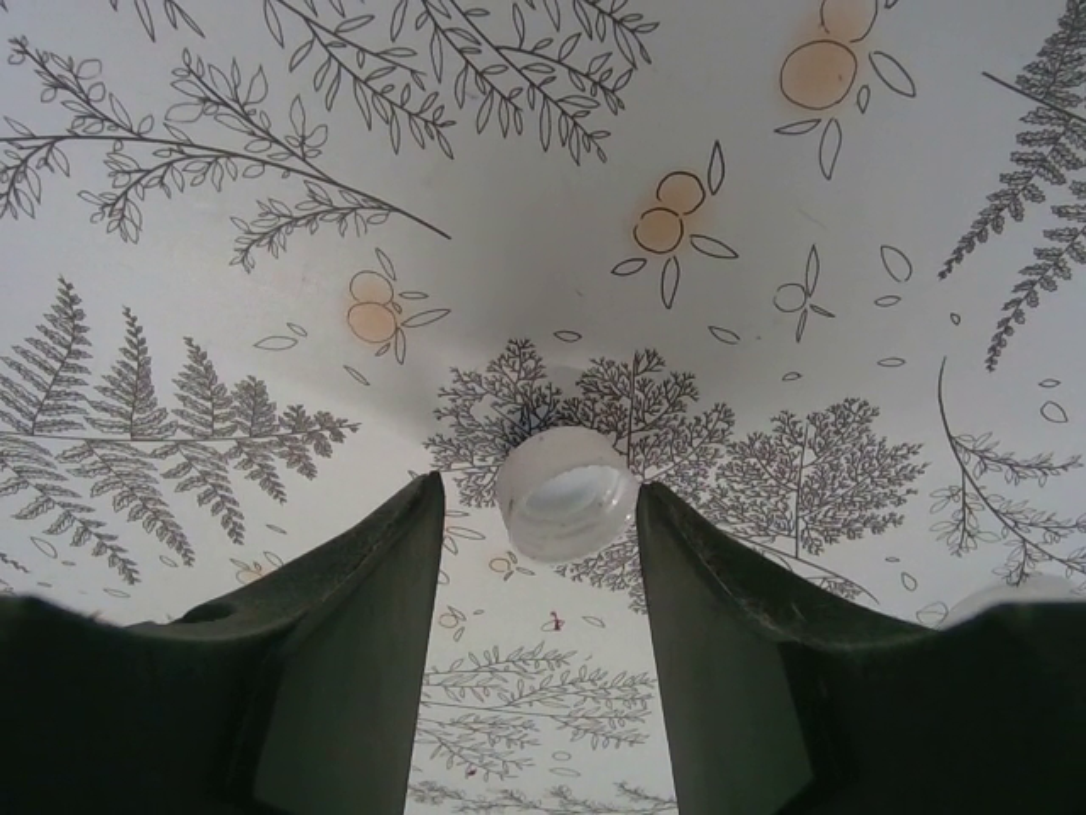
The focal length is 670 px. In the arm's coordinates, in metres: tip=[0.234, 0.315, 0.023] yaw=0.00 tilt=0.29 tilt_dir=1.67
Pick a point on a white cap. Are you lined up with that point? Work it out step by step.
White cap: at (564, 493)
Going straight down, the gripper lands at: (538, 490)
Offset right in the image ≈ 0.005 m
Offset up in the image ≈ 0.001 m
Image right, in the arm's axes = (cos(yaw), sin(yaw)) = (cos(0.00), sin(0.00)) = (1.000, 0.000)
Image up, in the arm's axes = (-sin(yaw), cos(yaw)) = (0.000, 1.000)
Move = offset right × image right + offset up × image up = 0.005 × (1.000, 0.000) + 0.001 × (0.000, 1.000) = (0.005, 0.001) m
Target = tip + move = (0.234, 0.315) + (0.005, 0.001) = (0.239, 0.316) m
Distance to move = √(0.005² + 0.001²) = 0.005 m
Lined up (within 0.02 m)? 0.005 < 0.02, so yes
